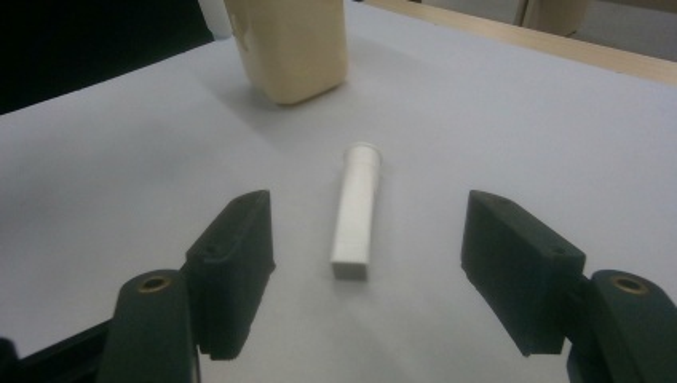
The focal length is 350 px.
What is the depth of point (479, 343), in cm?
15.6
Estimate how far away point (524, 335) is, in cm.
7.3
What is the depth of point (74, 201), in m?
0.255
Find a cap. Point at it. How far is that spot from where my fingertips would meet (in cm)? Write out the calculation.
Where the fingertips would meet: at (365, 211), depth: about 11.2 cm
Cap: at (356, 209), depth: about 19.1 cm
Ahead = object depth - fingertip depth = 19.1 - 11.2 = 7.9 cm
Right of the fingertips: about 0.2 cm
Down from the fingertips: about 0.4 cm
Total distance = sqrt(ahead^2 + right^2 + down^2) = sqrt(7.9^2 + 0.2^2 + 0.4^2) = 7.9 cm
